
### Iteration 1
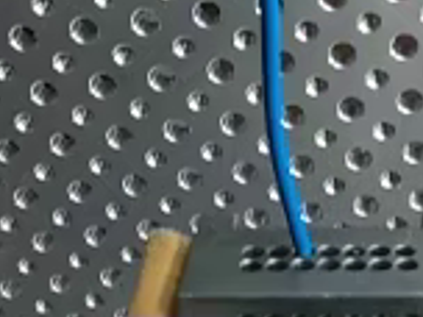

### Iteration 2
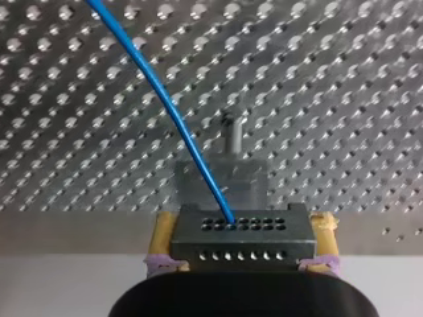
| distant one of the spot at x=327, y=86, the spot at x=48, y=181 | The spot at x=48, y=181 |
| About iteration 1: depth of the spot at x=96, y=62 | 27.7 centimetres |
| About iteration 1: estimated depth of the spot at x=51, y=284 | 33.2 centimetres |
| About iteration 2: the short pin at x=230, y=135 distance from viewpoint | 28.0 centimetres |
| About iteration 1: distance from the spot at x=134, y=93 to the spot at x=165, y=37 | 2.4 centimetres |
